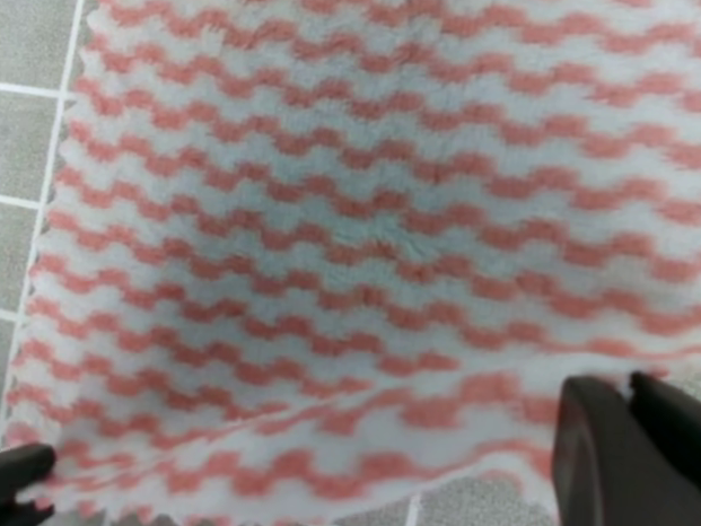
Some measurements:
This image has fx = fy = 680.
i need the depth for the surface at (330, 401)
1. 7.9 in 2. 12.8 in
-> 1. 7.9 in
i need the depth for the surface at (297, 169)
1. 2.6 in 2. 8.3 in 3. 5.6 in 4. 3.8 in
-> 2. 8.3 in
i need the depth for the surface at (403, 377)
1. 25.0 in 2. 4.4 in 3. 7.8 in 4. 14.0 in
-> 3. 7.8 in
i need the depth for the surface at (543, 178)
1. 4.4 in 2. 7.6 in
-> 2. 7.6 in
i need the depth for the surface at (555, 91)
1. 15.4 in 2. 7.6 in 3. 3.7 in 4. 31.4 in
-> 2. 7.6 in
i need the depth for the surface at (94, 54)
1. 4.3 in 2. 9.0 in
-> 2. 9.0 in
